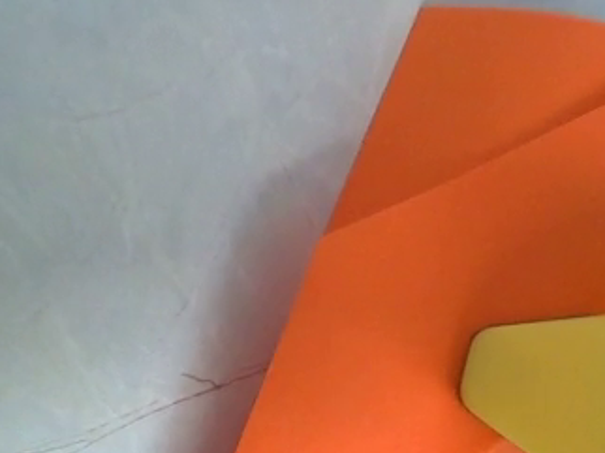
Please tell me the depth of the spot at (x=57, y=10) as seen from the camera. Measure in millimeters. approx. 122 millimeters
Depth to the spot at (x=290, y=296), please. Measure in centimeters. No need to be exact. approx. 15 centimeters
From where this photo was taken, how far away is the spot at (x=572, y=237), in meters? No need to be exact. approx. 0.14 meters
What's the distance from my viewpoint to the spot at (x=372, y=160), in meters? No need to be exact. approx. 0.15 meters
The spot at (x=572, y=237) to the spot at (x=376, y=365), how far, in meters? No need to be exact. approx. 0.05 meters
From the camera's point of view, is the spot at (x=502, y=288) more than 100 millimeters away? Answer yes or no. yes
